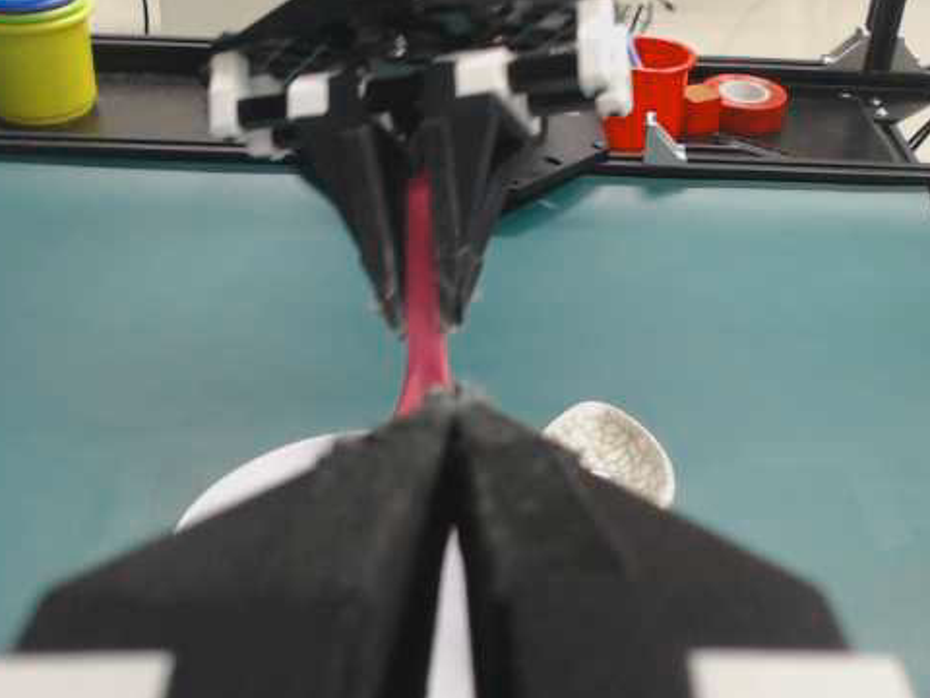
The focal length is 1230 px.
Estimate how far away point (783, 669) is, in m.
0.061
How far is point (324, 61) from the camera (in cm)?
36.3
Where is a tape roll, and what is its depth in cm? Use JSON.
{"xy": [752, 103], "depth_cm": 83.3}
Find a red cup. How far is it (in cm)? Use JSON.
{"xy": [667, 61], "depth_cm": 85.0}
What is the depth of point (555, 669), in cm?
6.1
